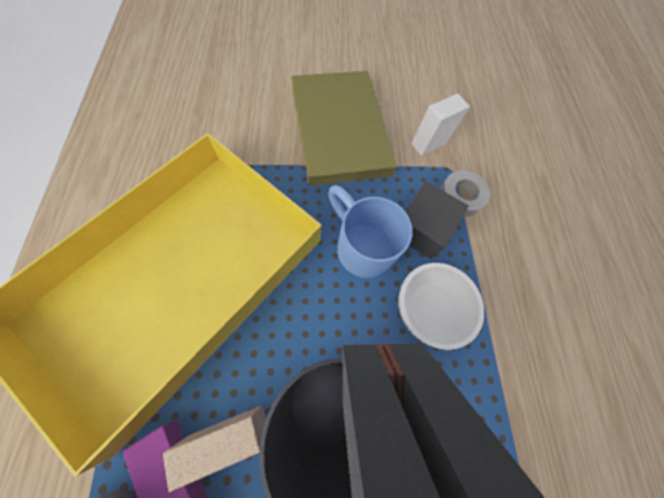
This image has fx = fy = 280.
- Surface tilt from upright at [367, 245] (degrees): 90
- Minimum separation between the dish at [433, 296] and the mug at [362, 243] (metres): 0.02
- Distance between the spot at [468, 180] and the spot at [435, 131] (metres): 0.08
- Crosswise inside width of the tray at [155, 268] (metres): 0.17
